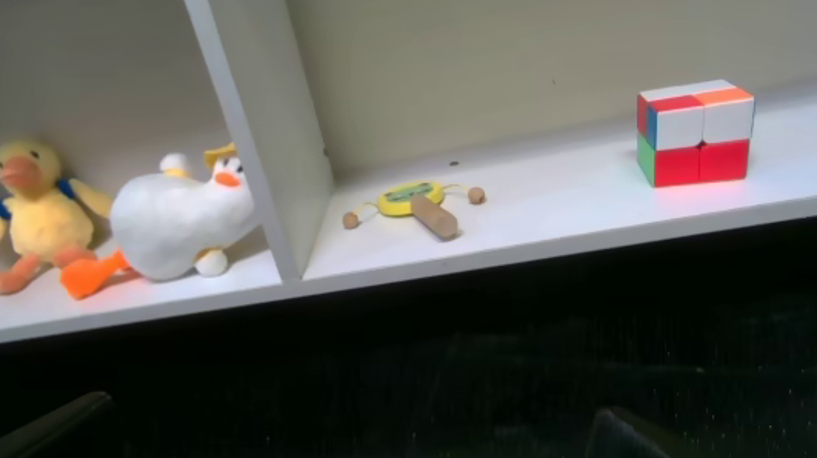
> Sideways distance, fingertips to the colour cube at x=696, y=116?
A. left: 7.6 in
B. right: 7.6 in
B
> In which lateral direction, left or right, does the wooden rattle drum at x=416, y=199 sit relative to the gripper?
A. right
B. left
A
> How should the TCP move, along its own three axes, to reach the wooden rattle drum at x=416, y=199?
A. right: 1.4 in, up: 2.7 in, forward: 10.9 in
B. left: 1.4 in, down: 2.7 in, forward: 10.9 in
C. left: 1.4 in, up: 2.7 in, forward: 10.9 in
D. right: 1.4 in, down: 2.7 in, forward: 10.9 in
D
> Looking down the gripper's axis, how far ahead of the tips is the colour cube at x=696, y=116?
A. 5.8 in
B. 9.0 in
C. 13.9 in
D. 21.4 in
B
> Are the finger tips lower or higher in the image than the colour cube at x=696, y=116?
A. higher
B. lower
B
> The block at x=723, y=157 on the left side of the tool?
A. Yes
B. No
B
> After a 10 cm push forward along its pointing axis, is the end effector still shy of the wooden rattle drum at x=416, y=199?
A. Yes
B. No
A
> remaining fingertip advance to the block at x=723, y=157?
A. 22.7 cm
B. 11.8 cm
A
